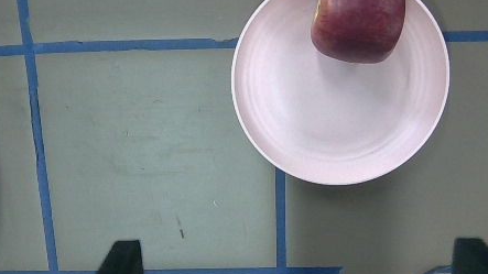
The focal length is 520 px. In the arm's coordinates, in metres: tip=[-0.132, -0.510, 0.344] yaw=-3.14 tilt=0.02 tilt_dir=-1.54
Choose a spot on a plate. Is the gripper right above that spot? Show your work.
Plate: pixel (327, 119)
Where the gripper would land: (279, 102)
Error right in the image ≈ 0.046 m
Error up in the image ≈ -0.017 m
Image right, in the arm's axes = (cos(yaw), sin(yaw)) = (cos(-3.14), sin(-3.14)) = (-1.000, -0.002)
Image up, in the arm's axes = (-sin(yaw), cos(yaw)) = (0.002, -1.000)
Move = error right * image right + error up * image up = 0.046 * (-1.000, -0.002) + (-0.017) * (0.002, -1.000) = (-0.046, 0.017) m
New position = tip + move = (-0.132, -0.510) + (-0.046, 0.017) = (-0.178, -0.493) m
Length of the move = sqrt((-0.046)^2 + 0.017^2) = 0.049 m
Lined up (within 0.02 m)? 0.049 >= 0.02, so no
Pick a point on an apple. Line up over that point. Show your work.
Apple: pixel (359, 17)
Where the gripper would land: (279, 102)
Error right in the image ≈ 0.062 m
Error up in the image ≈ 0.077 m
Image right, in the arm's axes = (cos(yaw), sin(yaw)) = (cos(-3.14), sin(-3.14)) = (-1.000, -0.002)
Image up, in the arm's axes = (-sin(yaw), cos(yaw)) = (0.002, -1.000)
Move = error right * image right + error up * image up = 0.062 * (-1.000, -0.002) + 0.077 * (0.002, -1.000) = (-0.062, -0.077) m
New position = tip + move = (-0.132, -0.510) + (-0.062, -0.077) = (-0.194, -0.587) m
Length of the move = sqrt((-0.062)^2 + (-0.077)^2) = 0.099 m
Lined up before moving (within 0.02 m)? 0.099 >= 0.02, so no
